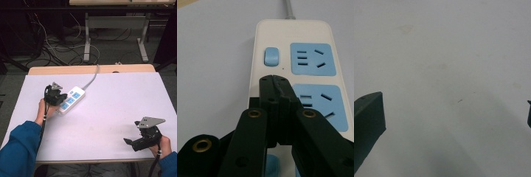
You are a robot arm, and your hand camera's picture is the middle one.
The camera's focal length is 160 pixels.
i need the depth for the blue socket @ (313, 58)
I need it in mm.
130
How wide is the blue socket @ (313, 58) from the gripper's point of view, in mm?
34
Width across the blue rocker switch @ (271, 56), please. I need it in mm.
11
